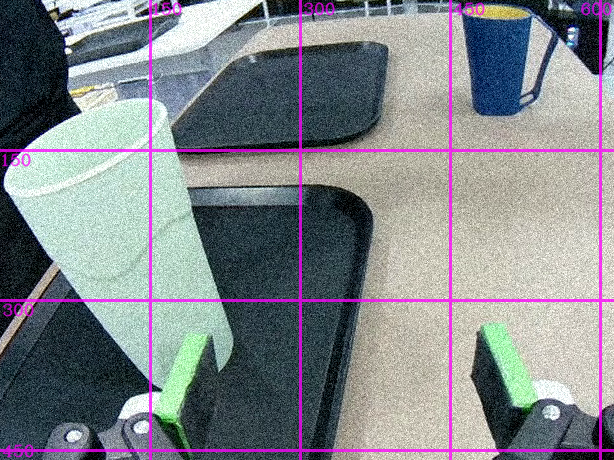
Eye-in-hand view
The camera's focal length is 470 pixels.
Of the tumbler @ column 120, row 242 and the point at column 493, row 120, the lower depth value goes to the tumbler @ column 120, row 242.
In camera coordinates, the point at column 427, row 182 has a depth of 41.0 centimeters.
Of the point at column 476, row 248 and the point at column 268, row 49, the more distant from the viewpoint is the point at column 268, row 49.
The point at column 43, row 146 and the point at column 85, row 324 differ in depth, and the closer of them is the point at column 43, row 146.
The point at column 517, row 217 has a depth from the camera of 35.2 centimeters.
